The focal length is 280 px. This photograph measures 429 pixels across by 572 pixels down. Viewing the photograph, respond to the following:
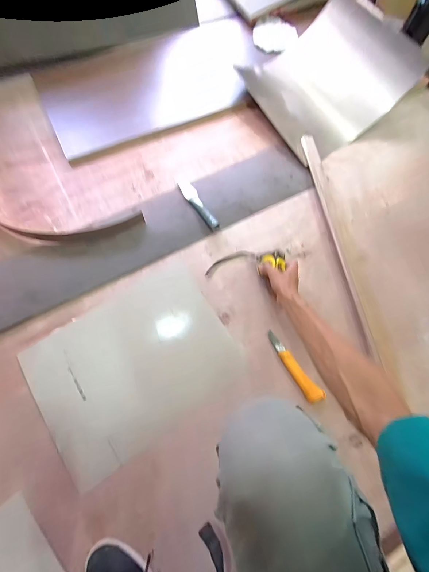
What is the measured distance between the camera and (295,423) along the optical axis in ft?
0.800

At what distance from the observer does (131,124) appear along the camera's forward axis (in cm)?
92.2

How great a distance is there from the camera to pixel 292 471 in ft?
0.700

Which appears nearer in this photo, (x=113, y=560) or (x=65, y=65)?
(x=113, y=560)

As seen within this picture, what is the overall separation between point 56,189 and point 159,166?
303 mm

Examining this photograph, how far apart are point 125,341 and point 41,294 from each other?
0.777 ft

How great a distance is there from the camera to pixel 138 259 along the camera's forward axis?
0.737 metres

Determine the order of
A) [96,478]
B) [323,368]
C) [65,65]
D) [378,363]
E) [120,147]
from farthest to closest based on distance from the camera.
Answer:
[65,65], [120,147], [378,363], [96,478], [323,368]

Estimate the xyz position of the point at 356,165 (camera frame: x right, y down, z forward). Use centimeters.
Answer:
(42.2, -35.9, 83.7)

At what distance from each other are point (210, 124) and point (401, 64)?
1.927 ft

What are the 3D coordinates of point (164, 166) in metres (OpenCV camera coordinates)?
(-0.150, -0.357, 0.842)

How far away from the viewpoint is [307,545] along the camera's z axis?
0.208 metres

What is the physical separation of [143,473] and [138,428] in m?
0.086

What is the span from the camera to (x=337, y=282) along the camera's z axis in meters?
0.730

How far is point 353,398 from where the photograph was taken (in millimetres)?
404

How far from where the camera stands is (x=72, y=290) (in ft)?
2.294

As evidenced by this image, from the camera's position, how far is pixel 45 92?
36.75 inches

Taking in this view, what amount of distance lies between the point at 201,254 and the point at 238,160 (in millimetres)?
334

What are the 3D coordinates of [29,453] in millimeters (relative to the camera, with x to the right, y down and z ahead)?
(-375, 340, 569)

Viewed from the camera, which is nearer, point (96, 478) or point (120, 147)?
point (96, 478)

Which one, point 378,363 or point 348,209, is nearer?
point 378,363

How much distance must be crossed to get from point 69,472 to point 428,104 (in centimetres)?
151.1

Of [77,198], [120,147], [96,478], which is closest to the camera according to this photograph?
[96,478]
